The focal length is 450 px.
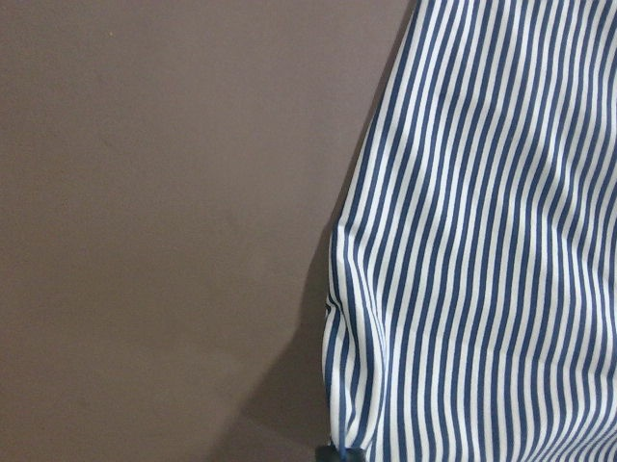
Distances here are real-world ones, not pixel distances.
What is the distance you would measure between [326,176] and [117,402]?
0.136m

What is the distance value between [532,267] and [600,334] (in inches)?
1.96

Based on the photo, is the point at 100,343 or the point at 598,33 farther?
the point at 598,33

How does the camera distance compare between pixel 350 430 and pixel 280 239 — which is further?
pixel 280 239

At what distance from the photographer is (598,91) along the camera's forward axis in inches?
9.03

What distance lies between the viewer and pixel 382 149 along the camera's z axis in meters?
0.212

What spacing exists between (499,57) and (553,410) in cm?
17.6

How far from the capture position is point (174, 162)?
7.79 inches

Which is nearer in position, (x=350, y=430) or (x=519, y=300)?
(x=350, y=430)

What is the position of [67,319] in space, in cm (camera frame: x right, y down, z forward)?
(-10.2, 3.6, 19.0)

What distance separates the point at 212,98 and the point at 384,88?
8.0 centimetres

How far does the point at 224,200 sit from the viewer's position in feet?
0.660

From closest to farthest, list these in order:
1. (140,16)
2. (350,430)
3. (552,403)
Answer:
(350,430) < (140,16) < (552,403)

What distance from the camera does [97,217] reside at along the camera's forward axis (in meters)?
0.193

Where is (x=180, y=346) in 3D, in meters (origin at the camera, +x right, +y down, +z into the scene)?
(-0.056, 0.050, 0.197)

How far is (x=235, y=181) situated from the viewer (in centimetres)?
20.2

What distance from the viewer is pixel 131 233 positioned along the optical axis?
7.67 inches

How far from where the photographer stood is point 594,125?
22.7 centimetres

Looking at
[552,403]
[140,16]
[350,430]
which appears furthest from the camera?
[552,403]

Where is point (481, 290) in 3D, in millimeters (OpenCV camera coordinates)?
(84, 28, 219)

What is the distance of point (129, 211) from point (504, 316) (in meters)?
0.184

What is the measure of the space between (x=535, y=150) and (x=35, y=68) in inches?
9.15

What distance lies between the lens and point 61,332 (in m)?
0.190
